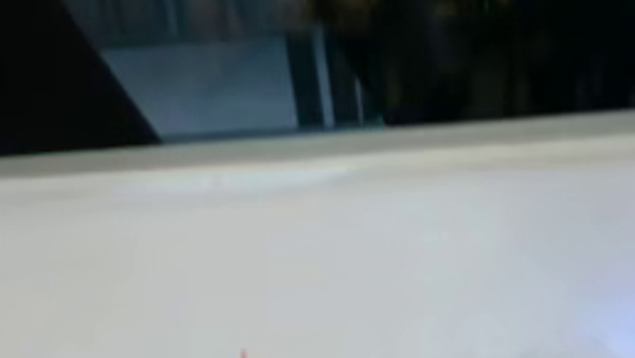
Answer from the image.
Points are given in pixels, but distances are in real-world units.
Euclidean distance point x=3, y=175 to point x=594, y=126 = 54.3 cm
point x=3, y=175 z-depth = 78.0 cm
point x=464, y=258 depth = 72.6 cm
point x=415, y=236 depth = 72.4 cm
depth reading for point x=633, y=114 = 69.2 cm
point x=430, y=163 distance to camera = 69.3 cm
